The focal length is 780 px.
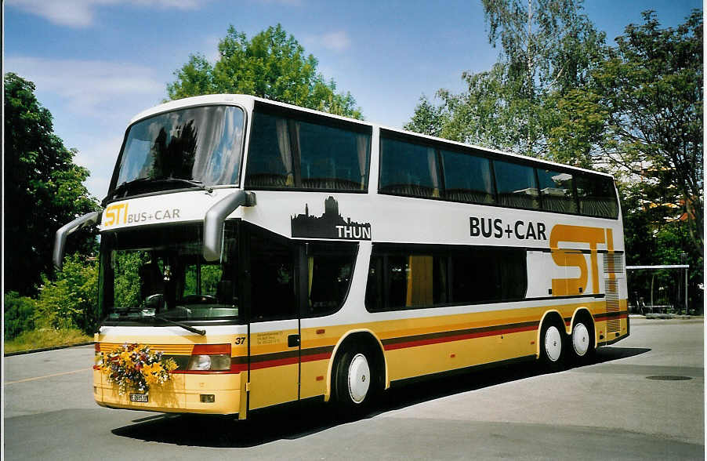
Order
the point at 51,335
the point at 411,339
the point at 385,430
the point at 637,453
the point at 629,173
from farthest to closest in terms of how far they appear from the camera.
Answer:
the point at 629,173 → the point at 51,335 → the point at 411,339 → the point at 385,430 → the point at 637,453

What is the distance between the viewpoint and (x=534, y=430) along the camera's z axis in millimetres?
8562

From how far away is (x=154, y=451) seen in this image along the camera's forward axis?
801cm

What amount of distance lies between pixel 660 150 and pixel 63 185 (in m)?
20.0

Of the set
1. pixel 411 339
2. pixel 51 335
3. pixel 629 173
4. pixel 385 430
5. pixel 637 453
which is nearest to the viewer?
pixel 637 453

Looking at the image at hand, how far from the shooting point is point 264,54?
31438 millimetres

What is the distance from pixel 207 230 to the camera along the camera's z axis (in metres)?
7.41

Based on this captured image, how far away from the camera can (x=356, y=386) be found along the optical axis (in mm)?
9875

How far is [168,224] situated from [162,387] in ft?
5.77

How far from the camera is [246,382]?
323 inches

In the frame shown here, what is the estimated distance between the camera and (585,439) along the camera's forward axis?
26.5 ft

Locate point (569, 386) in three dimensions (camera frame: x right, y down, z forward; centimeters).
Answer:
(336, 242, 1205)

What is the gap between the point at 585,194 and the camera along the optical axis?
15602mm

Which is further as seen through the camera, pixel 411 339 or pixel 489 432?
pixel 411 339

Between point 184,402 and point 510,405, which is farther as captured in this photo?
point 510,405

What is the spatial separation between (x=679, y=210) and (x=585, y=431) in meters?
20.1

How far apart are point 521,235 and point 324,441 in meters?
6.62

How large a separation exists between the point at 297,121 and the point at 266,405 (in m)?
3.42

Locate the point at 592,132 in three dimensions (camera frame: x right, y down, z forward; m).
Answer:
(9.16, -3.78, 29.77)

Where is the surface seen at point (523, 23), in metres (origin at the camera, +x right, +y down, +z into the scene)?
(7.86, -9.52, 35.75)

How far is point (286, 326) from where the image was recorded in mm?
8844

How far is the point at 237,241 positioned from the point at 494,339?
5.82 metres

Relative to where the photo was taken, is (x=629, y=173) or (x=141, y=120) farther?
(x=629, y=173)
